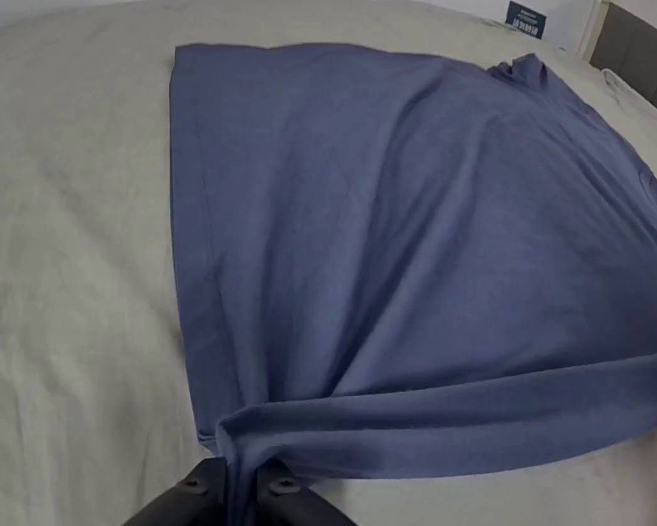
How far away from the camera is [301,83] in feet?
0.995

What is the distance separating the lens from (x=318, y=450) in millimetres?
119

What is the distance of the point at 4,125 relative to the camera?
22.7 centimetres

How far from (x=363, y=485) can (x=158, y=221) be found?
166 millimetres

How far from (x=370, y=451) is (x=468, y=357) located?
68 millimetres

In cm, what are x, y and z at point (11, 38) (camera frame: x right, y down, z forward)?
(-64.3, -54.4, 47.4)

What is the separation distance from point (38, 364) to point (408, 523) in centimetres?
17.6

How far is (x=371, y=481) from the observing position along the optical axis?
0.410 feet

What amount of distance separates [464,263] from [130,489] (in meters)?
0.197

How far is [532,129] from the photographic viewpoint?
1.170 ft

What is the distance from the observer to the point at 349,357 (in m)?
0.151

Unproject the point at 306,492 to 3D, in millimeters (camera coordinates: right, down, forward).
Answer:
(-3, 59, 80)

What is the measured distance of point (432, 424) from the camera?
0.453 feet

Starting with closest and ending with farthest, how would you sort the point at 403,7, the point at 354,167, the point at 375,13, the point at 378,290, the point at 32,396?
the point at 32,396, the point at 378,290, the point at 354,167, the point at 375,13, the point at 403,7

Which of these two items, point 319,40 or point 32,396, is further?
point 319,40

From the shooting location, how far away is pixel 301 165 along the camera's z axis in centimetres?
22.3

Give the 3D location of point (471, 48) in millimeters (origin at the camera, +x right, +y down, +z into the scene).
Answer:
(286, -399, 577)

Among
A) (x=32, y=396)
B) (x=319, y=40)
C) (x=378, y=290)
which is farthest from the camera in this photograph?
(x=319, y=40)

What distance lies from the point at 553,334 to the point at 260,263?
169mm

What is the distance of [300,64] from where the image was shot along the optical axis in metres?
0.337

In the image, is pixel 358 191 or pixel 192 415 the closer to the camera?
pixel 192 415

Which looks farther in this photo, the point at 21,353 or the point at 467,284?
the point at 467,284

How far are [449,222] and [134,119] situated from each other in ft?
0.793
